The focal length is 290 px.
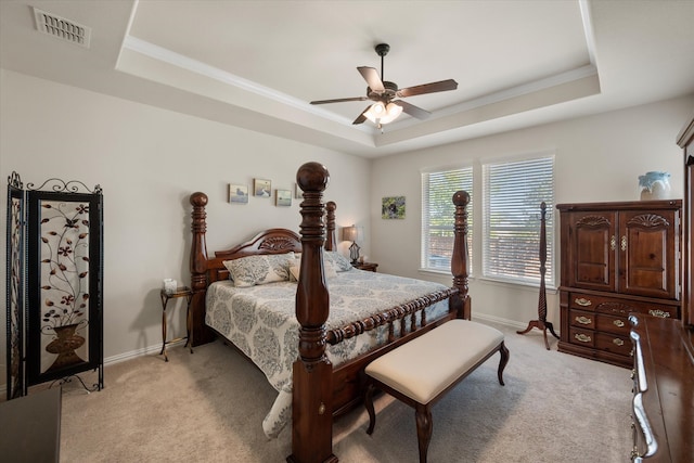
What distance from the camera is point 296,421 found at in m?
1.65

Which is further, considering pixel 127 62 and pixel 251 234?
pixel 251 234

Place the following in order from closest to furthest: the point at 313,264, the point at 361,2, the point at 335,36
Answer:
the point at 313,264 < the point at 361,2 < the point at 335,36

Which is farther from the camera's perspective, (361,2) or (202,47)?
(202,47)

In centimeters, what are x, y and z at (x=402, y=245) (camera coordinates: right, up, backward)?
(97, -24, -510)

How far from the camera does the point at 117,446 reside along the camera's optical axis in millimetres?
1824

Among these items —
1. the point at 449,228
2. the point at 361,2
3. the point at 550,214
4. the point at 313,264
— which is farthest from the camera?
the point at 449,228

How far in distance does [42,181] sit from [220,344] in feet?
7.29

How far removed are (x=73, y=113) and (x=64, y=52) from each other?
708 mm

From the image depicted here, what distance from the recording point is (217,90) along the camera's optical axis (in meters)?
2.93

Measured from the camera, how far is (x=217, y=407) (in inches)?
86.8

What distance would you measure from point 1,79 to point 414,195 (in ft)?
15.5

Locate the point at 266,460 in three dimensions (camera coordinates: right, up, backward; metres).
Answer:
(-0.47, -1.33, -1.72)

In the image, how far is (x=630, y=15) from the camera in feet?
5.64

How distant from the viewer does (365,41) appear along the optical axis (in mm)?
2438

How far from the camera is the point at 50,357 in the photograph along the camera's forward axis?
256 cm

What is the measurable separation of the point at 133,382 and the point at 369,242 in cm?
392

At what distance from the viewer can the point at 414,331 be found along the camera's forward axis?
8.10 feet

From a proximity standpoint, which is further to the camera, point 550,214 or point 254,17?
point 550,214

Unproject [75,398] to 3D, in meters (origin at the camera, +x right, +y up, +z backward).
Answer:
(-2.11, -1.30, -2.29)

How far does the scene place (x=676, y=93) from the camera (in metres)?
2.73

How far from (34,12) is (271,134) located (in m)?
2.41

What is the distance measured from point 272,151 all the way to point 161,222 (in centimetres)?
167
